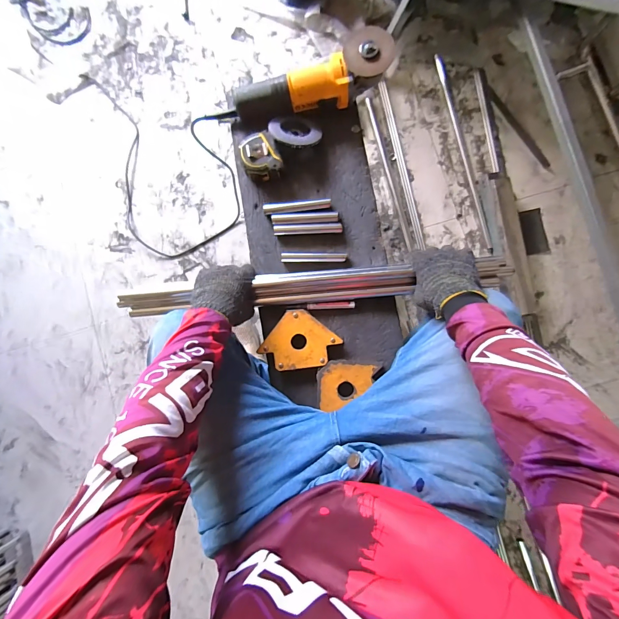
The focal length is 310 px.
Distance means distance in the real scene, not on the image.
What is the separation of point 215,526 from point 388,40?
0.760 meters

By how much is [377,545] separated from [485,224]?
3.088ft

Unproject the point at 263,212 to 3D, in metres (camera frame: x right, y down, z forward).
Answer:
(-0.088, -0.183, 0.589)

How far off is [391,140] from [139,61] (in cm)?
87.2

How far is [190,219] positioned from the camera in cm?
99.9

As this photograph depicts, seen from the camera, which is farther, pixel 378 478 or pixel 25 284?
pixel 25 284

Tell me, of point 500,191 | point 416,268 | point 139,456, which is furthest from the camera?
point 500,191

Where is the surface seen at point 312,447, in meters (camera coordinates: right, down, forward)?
(0.004, 0.191, 0.431)

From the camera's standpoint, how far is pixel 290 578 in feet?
0.844

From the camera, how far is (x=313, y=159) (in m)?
0.596

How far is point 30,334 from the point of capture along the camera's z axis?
3.288ft

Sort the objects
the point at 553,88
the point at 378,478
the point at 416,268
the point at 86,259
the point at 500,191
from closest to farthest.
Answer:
1. the point at 378,478
2. the point at 416,268
3. the point at 553,88
4. the point at 500,191
5. the point at 86,259

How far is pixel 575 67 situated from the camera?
37.35 inches

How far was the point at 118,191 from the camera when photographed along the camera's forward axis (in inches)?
39.61

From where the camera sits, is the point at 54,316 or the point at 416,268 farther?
the point at 54,316

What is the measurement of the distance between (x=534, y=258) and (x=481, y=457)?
0.794 metres

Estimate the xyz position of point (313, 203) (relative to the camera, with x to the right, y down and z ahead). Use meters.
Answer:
(0.008, -0.194, 0.567)

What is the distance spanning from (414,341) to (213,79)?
1.069 meters

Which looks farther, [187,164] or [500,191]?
[187,164]

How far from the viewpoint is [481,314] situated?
39.8cm

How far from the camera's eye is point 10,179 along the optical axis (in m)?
1.016

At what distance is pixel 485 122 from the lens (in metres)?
0.981

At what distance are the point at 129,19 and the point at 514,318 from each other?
1455 mm
